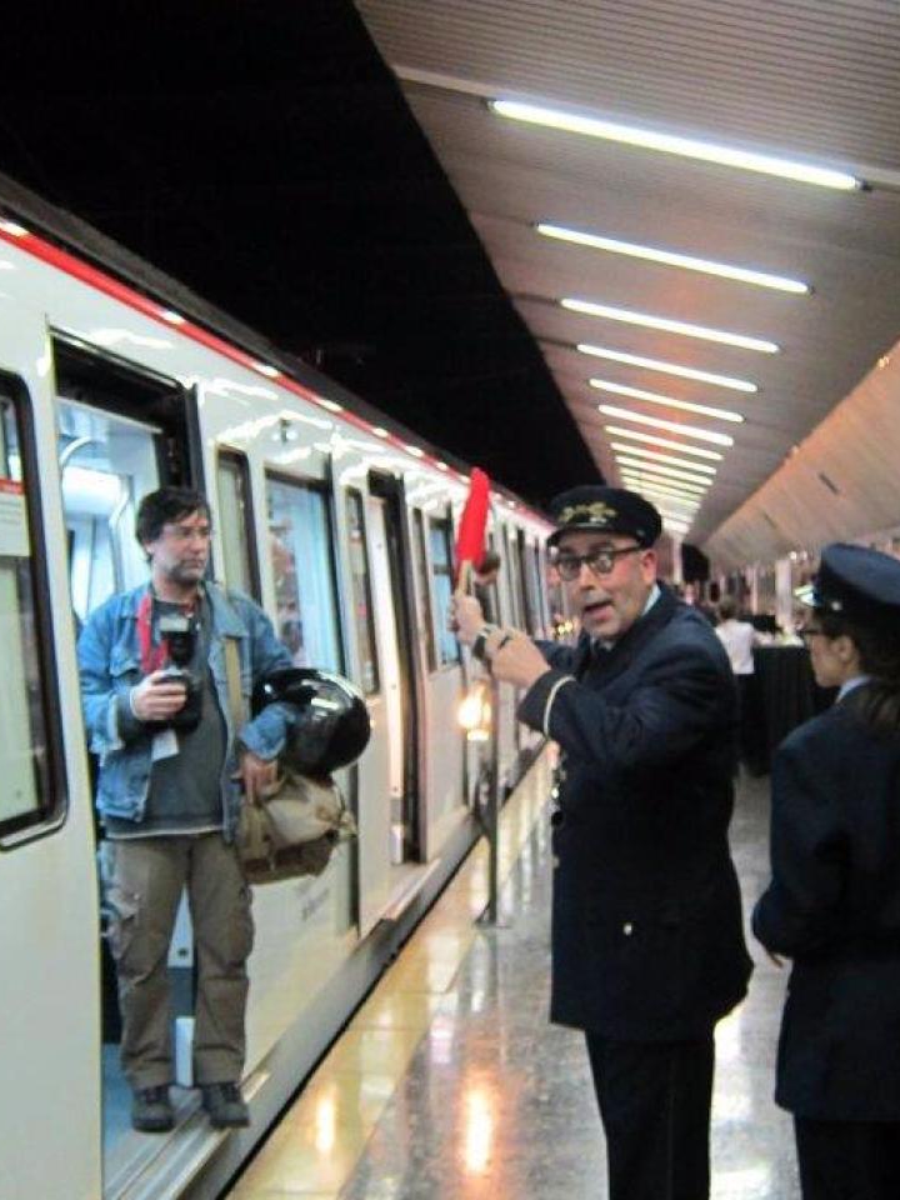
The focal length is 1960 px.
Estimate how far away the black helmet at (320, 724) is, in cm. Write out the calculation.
Edges: (256, 701), (365, 701)
Real span ~ 28.4 cm
Apparent span = 365 - 256 = 109 px
Distance = focal length * real span / apparent span = 1960 * 28.4 / 109 = 510.7 cm
